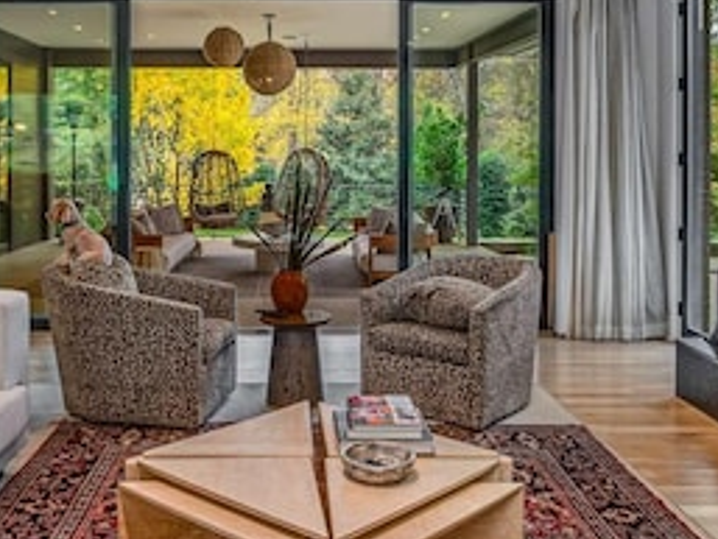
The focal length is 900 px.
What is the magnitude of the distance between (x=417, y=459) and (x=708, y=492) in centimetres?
142

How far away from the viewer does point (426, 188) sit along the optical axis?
259 inches

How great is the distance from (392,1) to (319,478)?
4474 millimetres

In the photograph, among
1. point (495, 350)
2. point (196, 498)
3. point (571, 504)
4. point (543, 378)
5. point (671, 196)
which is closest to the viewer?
point (196, 498)

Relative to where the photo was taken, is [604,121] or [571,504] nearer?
[571,504]

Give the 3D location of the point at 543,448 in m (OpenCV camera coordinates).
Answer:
(0.79, 0.76, 4.14)

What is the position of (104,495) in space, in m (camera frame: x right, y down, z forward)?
(-0.97, 0.84, 3.45)

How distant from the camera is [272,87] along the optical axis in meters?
7.24

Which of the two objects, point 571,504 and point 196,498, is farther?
point 571,504

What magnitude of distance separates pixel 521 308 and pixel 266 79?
353 cm

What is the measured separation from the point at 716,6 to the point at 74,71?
14.4ft

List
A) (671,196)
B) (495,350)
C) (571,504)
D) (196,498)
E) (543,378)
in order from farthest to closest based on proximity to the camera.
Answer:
(671,196) → (543,378) → (495,350) → (571,504) → (196,498)

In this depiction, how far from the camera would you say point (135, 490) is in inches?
105

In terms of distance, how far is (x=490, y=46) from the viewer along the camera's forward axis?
6558 mm

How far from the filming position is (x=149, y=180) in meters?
6.88

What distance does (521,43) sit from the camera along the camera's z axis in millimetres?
6540

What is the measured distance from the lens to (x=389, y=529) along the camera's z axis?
2513mm

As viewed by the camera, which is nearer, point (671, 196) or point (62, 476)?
point (62, 476)

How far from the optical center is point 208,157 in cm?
789

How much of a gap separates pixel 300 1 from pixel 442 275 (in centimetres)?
282

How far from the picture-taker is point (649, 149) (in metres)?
6.29

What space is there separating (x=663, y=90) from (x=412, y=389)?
317 cm

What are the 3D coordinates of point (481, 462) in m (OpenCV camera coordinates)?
(0.37, 0.58, 2.91)
